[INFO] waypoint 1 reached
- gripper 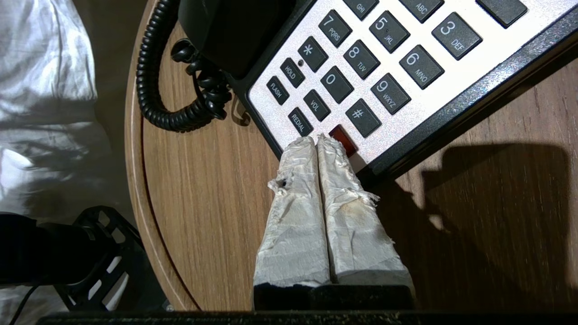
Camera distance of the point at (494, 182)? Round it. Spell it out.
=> Five inches.
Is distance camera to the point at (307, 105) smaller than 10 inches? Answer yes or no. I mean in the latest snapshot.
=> Yes.
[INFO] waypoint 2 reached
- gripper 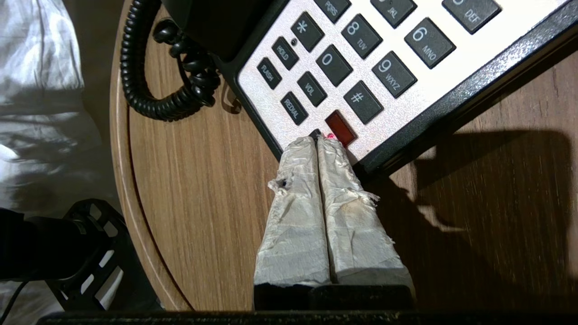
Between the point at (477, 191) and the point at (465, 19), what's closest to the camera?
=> The point at (465, 19).
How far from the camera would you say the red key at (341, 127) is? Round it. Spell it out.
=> Five inches.
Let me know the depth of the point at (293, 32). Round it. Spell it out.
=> Five inches.
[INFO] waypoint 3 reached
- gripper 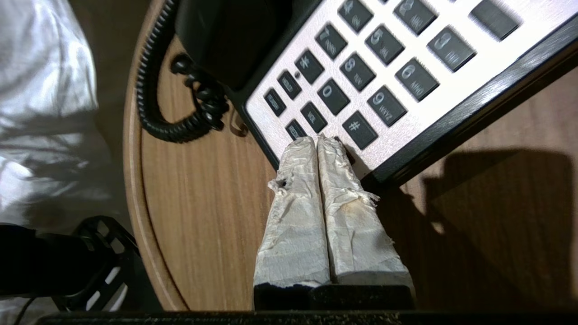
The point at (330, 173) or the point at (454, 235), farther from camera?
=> The point at (454, 235).
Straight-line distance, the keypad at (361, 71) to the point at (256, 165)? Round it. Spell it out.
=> Four inches.
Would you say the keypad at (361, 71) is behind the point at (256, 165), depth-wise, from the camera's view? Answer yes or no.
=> No.
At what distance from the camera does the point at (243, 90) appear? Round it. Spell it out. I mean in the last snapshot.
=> Seven inches.
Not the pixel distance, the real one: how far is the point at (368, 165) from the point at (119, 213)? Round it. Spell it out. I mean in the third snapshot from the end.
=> Twenty-two inches.
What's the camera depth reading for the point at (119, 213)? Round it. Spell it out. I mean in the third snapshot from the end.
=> Twenty-two inches.
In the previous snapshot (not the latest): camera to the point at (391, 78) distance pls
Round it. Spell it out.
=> Four inches.
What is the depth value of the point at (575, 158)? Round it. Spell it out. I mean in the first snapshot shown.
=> Five inches.
